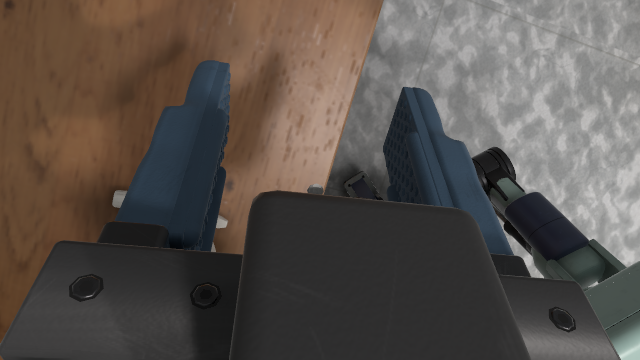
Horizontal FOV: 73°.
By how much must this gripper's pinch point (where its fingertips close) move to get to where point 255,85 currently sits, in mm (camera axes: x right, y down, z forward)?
(-50, -51, 196)

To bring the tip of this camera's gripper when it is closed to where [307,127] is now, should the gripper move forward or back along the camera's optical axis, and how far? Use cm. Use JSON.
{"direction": "forward", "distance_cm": 20.9}

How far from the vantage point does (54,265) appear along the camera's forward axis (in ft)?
0.221

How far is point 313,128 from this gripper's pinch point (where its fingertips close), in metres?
0.211

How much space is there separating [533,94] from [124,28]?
121.4 centimetres

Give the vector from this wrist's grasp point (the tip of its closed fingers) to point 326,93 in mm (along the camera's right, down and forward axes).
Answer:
(8, -47, 205)

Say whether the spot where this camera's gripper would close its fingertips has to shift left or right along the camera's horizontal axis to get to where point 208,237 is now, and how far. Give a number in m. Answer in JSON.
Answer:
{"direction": "left", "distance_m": 0.028}

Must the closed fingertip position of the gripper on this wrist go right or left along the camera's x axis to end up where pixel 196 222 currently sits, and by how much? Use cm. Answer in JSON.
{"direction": "left", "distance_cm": 2.4}

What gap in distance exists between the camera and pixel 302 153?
370 mm

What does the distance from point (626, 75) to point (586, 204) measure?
1.321 feet

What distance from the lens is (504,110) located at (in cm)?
125.6

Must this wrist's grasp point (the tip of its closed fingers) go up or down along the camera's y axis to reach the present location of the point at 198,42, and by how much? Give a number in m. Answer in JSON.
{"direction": "up", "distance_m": 0.082}

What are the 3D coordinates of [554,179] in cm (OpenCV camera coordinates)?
(72.2, -0.2, 132.9)

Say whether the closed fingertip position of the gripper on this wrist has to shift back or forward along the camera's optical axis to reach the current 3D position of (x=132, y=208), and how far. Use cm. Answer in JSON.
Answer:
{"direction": "back", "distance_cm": 6.6}

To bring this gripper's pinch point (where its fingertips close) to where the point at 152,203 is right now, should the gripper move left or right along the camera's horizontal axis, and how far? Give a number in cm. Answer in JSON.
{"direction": "left", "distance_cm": 3.3}

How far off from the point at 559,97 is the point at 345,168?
66.8 cm

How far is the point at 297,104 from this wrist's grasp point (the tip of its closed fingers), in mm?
208

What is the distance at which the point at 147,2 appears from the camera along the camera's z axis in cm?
32.8

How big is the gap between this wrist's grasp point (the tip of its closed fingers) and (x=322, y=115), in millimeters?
211

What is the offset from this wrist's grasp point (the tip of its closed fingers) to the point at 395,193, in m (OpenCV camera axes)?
(0.028, 0.030, -0.014)
